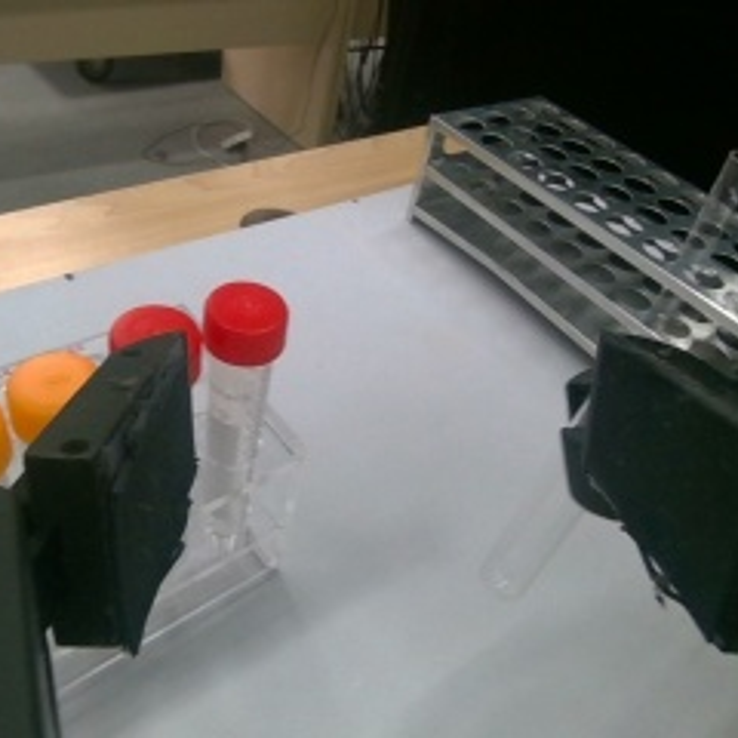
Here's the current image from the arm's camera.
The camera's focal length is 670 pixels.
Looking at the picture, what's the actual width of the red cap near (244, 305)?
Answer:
1.9 centimeters
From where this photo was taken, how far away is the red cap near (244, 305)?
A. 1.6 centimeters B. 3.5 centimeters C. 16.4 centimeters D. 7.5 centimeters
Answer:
C.
